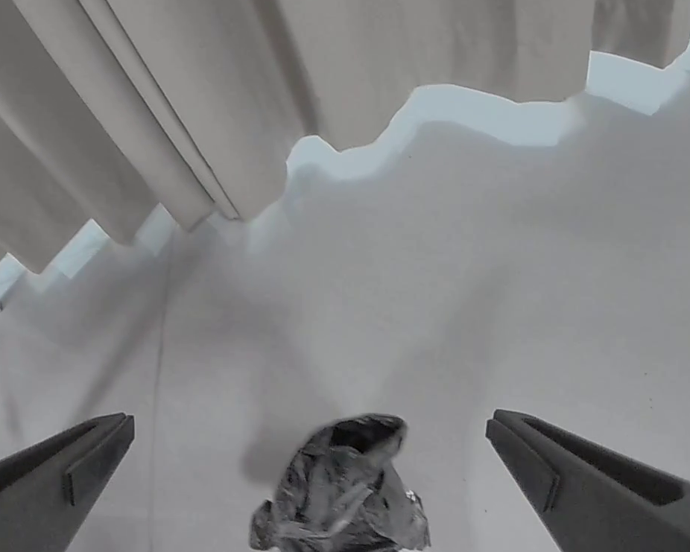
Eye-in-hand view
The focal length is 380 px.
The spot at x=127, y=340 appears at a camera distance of 42.2 cm.
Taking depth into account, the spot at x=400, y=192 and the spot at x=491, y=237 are 12.0 cm apart.
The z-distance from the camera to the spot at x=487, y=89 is 43.7 cm.
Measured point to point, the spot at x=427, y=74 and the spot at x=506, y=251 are 26.0 cm apart.
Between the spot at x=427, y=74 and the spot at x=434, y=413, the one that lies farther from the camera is the spot at x=427, y=74.
